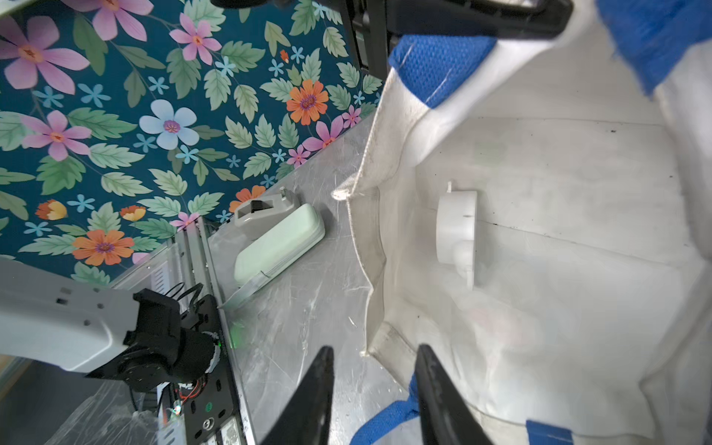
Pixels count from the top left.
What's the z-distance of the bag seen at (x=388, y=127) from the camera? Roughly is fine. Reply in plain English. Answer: The camera is 131 millimeters from the bag seen at (x=388, y=127).
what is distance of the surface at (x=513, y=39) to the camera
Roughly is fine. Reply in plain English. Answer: 98 millimeters, roughly.
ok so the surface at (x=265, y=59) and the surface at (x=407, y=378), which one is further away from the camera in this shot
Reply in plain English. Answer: The surface at (x=265, y=59), I'd say.
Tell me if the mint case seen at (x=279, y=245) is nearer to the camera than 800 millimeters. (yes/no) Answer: yes
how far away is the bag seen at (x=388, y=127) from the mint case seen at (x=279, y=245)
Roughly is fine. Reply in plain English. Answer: Estimated: 354 millimeters.
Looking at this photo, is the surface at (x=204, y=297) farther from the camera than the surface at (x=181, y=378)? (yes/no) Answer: yes
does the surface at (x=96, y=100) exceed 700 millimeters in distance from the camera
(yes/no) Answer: no
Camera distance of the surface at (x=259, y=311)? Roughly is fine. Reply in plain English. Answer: Maybe 420 millimeters.
